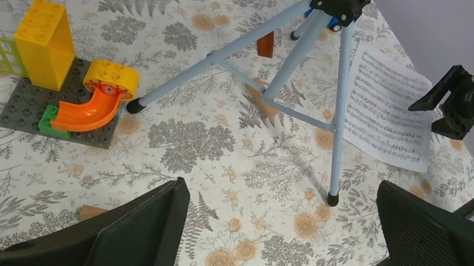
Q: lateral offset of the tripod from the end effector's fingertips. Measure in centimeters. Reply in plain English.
Close to 5.5 centimetres to the right.
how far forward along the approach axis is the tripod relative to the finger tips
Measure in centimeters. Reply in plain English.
Around 26.2 centimetres to go.
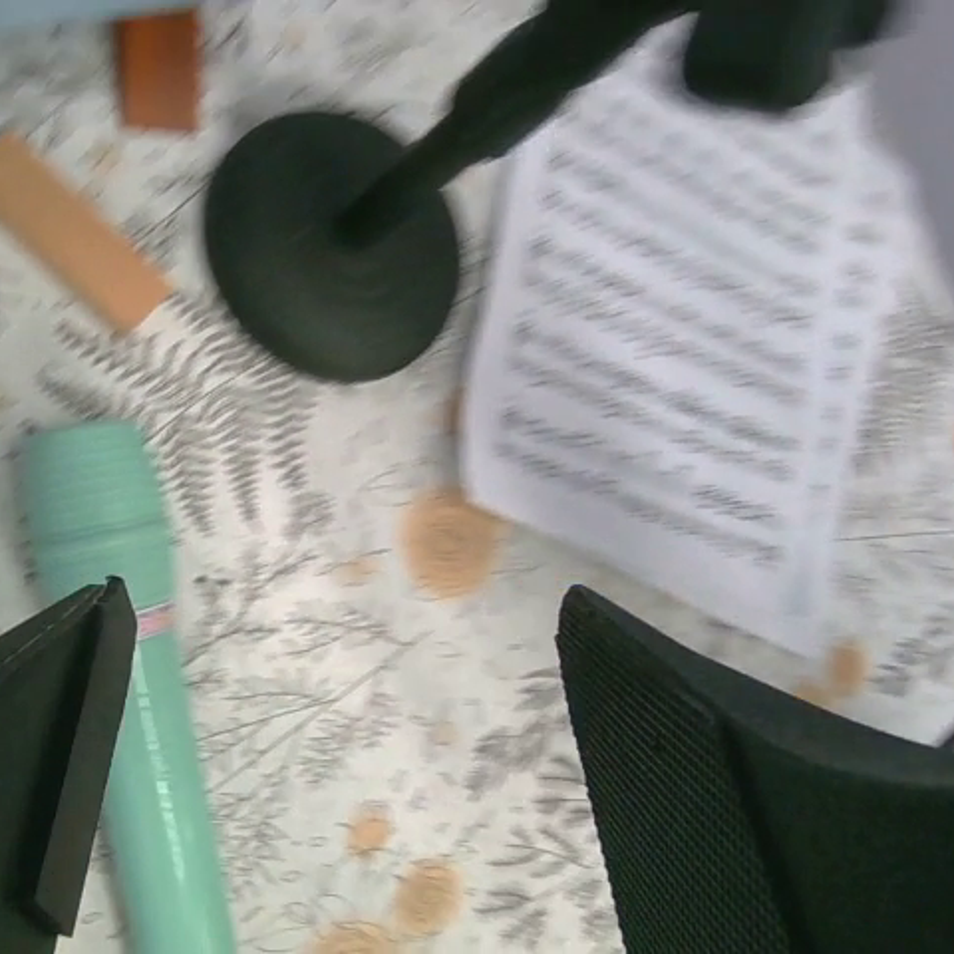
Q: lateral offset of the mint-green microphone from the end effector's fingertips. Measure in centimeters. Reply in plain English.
Close to 7.7 centimetres to the left.
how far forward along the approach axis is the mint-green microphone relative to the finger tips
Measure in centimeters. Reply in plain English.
Around 8.2 centimetres to go.
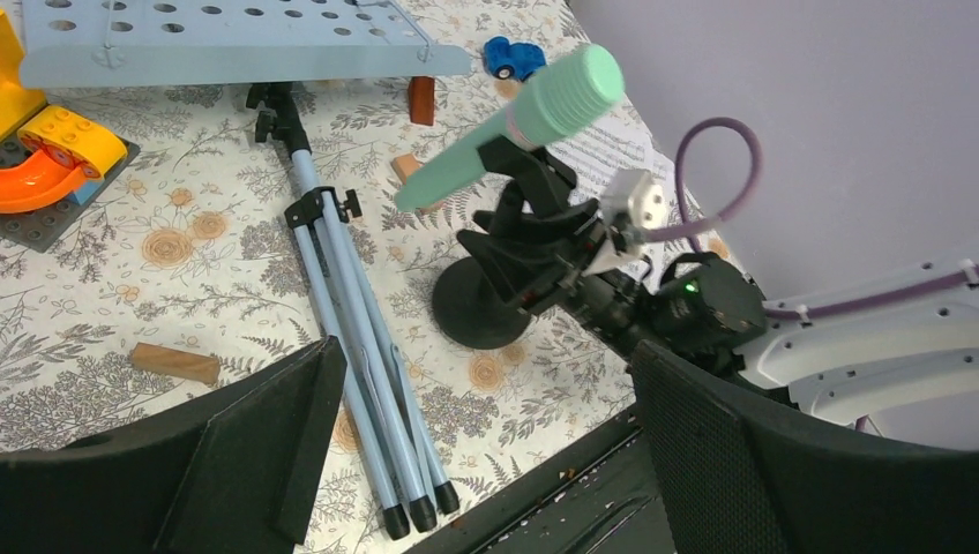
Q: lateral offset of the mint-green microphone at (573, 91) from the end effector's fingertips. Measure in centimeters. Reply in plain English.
Close to 4.8 centimetres to the right.
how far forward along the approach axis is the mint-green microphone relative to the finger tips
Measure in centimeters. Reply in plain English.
Around 18.3 centimetres to go.
